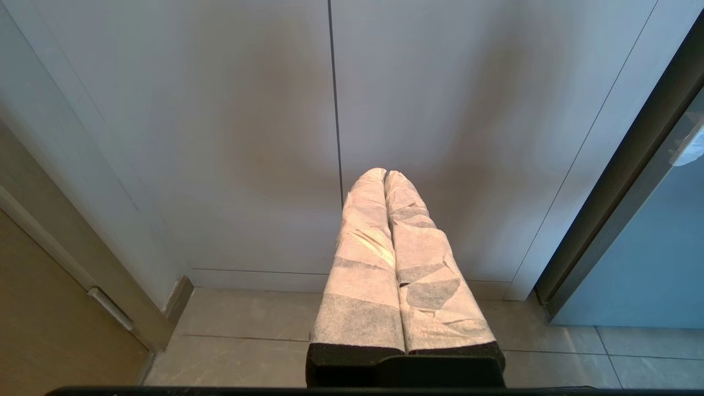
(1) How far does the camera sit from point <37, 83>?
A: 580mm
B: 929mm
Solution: A
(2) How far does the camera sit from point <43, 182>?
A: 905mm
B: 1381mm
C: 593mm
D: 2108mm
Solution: C
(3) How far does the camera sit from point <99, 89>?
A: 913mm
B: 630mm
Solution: B
